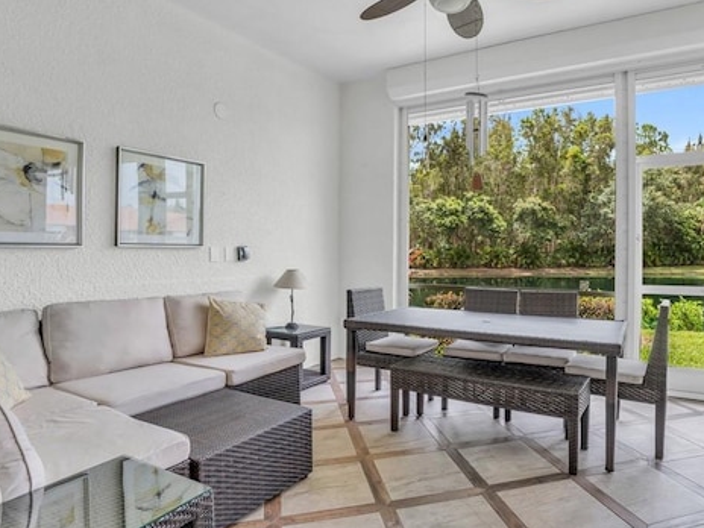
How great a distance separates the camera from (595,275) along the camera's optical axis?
399 centimetres

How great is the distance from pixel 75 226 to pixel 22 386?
103cm

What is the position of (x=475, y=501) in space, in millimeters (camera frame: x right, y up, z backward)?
(608, -1159, -2267)

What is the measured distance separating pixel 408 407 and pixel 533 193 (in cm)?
229

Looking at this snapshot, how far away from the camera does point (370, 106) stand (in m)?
5.07

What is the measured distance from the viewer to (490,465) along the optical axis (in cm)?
264

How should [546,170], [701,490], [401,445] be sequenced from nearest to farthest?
[701,490] < [401,445] < [546,170]

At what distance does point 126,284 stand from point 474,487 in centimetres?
261

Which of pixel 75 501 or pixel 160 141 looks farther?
pixel 160 141

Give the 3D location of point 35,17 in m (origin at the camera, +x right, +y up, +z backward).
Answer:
(-1.78, 1.41, -2.93)

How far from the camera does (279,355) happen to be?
339 cm

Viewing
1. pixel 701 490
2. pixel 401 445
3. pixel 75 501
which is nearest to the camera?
pixel 75 501

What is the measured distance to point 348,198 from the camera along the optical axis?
5.29 metres

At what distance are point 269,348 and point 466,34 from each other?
2.49 metres

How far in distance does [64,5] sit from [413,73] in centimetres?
278

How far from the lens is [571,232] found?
13.5 ft

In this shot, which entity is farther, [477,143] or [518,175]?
[518,175]

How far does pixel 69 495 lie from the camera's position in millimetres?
1524

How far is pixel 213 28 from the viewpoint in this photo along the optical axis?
154 inches

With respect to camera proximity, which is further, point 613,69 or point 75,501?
point 613,69

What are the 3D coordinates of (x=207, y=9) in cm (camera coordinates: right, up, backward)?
(-106, 190, -369)

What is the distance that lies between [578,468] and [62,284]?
3.23 meters

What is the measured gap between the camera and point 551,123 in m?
4.22
